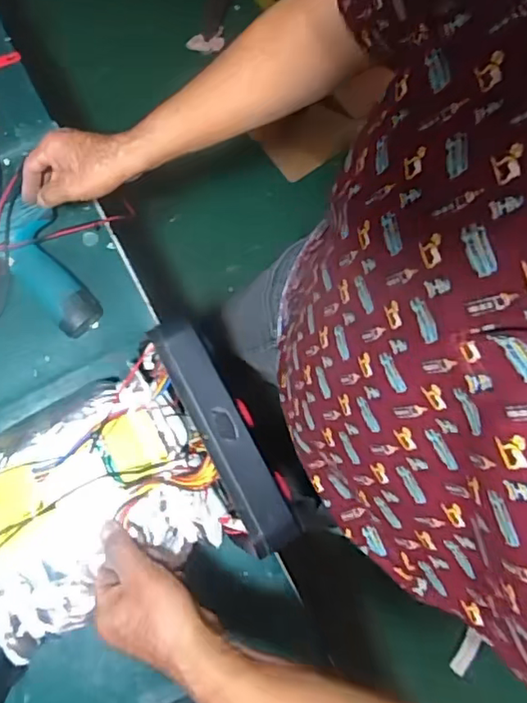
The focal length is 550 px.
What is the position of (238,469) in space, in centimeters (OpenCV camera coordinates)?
(-3.0, 9.8, 55.0)

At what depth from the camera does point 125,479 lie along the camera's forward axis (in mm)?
564

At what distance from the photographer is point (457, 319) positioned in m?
0.255

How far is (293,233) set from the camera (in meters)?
1.611

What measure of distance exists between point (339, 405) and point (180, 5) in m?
2.304

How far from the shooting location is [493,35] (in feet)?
0.724

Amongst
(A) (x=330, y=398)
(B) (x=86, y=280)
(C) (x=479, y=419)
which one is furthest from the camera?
(B) (x=86, y=280)

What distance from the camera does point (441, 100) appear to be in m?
0.245

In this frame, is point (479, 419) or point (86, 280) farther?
point (86, 280)

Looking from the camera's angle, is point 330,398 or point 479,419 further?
point 330,398

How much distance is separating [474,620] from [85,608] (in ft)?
1.127

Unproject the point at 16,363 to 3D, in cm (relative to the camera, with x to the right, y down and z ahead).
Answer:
(-30.4, 1.3, 65.5)

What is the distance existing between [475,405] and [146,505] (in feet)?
1.267

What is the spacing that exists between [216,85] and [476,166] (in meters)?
0.281

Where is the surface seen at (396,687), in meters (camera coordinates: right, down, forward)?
(0.189, 0.515, 1.137)

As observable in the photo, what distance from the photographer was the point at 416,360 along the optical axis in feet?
0.956

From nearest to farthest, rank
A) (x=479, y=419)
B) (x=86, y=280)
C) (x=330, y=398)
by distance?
(x=479, y=419) → (x=330, y=398) → (x=86, y=280)

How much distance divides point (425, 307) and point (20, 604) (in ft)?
1.576

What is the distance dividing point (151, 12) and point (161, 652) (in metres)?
2.334

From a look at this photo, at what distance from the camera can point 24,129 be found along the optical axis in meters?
0.685

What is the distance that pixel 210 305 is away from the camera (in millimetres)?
1521

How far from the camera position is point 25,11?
1.793m
